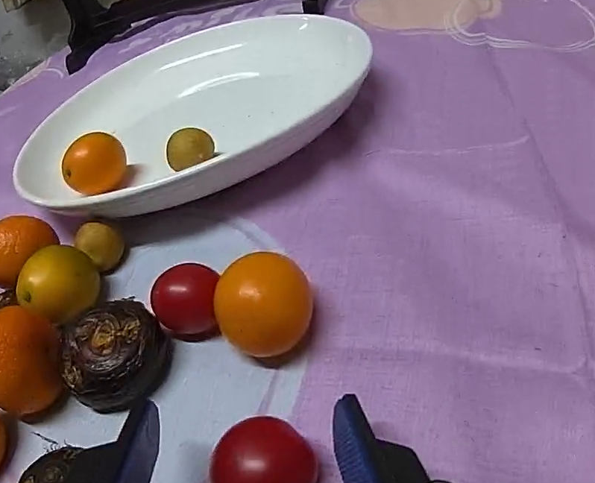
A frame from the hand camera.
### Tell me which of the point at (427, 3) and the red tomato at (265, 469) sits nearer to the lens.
the red tomato at (265, 469)

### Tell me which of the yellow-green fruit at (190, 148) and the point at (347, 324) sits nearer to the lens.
the point at (347, 324)

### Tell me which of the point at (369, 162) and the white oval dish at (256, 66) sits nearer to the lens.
the point at (369, 162)

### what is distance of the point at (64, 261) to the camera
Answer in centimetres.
around 18.3 centimetres

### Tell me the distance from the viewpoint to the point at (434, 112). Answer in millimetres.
around 260 millimetres

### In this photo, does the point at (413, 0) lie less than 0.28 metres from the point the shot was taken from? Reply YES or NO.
NO

